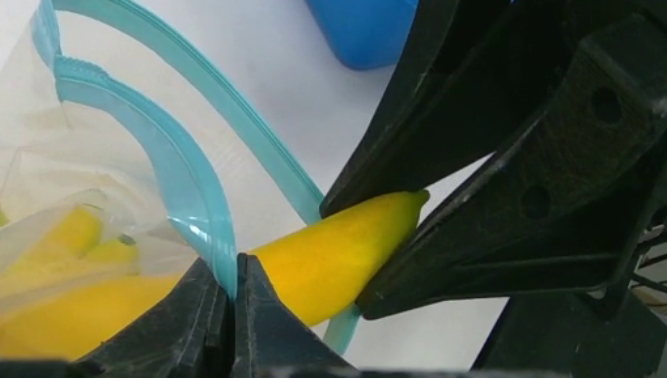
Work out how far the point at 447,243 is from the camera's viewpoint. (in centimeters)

The point at 447,243 sits 16.9 cm from the camera.

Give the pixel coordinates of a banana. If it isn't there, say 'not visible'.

331,254

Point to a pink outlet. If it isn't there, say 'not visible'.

not visible

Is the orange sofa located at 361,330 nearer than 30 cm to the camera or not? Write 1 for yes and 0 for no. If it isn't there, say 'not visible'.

not visible

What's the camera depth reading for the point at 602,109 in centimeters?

From where the picture was taken, the point at 602,109 is about 12.4 cm away.

